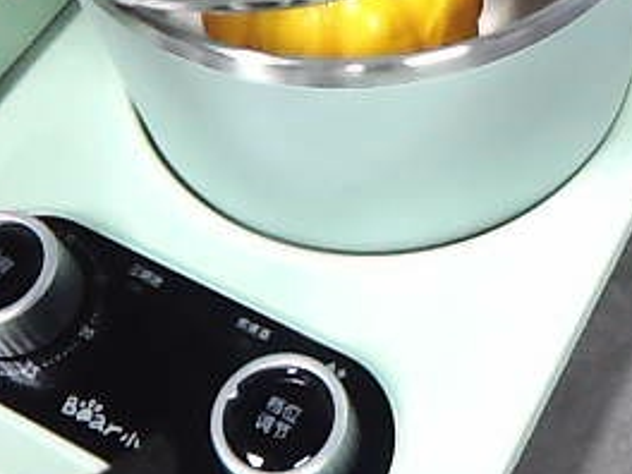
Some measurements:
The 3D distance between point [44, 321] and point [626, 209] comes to 15.7cm.
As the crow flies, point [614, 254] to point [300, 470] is 10.5cm.
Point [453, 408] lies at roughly 27.3cm from the camera.
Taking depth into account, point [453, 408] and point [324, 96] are 9.1cm apart.
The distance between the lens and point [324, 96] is 23.0cm.
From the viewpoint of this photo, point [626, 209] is 29.3cm away.
